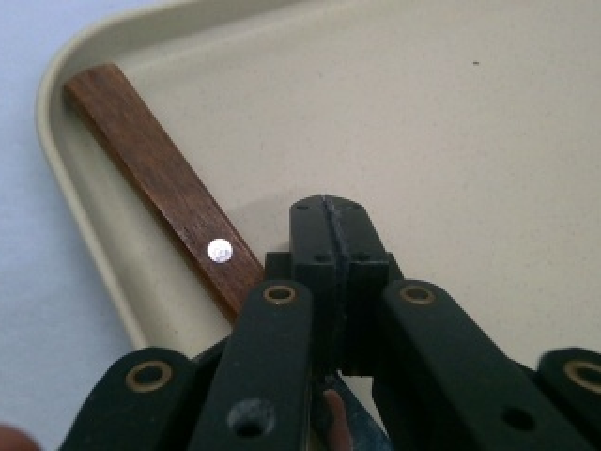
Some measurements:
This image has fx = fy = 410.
- what's the real distance the brown wooden handle at pixel (156,177) to the spot at pixel (0,429)
Use inches.
- Roughly 2.6 in
- How far from the camera would you say the brown wooden handle at pixel (156,177) is, in inches?
- Roughly 4.0 in
- Could you check which is nearer to the camera, the spot at pixel (466,190) or the spot at pixel (596,113)?
- The spot at pixel (466,190)
- The spot at pixel (0,429) — depth, in inches?
- Roughly 3.4 in
- Say the depth of the spot at pixel (64,382). Use inches.
- Roughly 3.6 in
- Less than 2.4 in from the camera: is that where the spot at pixel (342,412) is? Return a boolean.
- False
